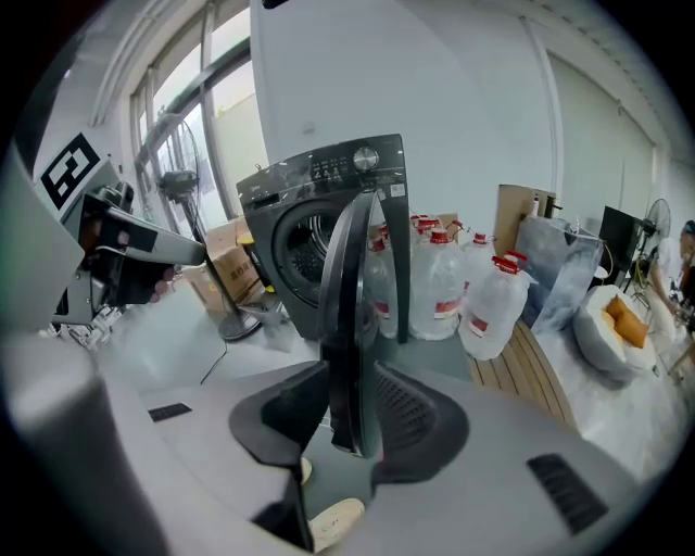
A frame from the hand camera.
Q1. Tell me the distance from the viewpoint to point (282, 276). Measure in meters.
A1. 0.713m.

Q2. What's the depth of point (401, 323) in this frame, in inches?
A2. 28.0in.

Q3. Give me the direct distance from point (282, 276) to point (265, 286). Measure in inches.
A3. 38.5in.

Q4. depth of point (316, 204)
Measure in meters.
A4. 0.488m.

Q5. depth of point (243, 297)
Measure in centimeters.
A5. 144.5cm.

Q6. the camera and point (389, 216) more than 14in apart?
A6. Yes.

